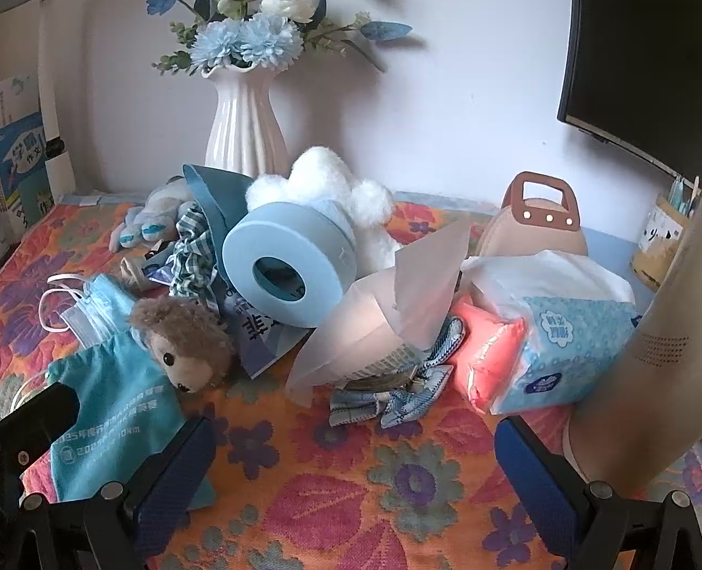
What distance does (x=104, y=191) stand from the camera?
1.475ft

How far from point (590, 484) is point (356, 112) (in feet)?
1.444

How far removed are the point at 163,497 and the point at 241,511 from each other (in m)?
0.073

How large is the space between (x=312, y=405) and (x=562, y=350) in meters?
0.131

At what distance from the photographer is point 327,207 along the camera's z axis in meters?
0.151

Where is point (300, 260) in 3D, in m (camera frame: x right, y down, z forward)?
(-0.022, -0.011, 0.145)

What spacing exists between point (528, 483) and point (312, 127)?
0.441 m

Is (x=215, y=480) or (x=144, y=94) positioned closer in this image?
(x=215, y=480)

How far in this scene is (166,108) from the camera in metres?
0.382

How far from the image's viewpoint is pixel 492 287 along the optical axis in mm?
172

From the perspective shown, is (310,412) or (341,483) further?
(310,412)

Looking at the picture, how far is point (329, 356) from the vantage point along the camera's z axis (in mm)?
151

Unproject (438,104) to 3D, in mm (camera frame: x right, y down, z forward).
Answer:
(112, -240, 379)

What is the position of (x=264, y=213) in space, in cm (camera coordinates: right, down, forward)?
(-3.9, -3.3, 14.5)

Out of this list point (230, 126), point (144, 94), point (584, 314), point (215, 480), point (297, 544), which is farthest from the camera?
point (144, 94)

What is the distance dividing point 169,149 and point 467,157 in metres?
0.431

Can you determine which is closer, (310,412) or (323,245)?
(323,245)

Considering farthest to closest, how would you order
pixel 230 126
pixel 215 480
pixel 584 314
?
pixel 230 126, pixel 584 314, pixel 215 480

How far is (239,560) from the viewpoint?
0.318 ft

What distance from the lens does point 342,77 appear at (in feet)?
1.203

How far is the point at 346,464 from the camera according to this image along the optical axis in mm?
141

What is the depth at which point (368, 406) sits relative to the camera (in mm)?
160

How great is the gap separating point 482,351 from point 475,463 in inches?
2.36
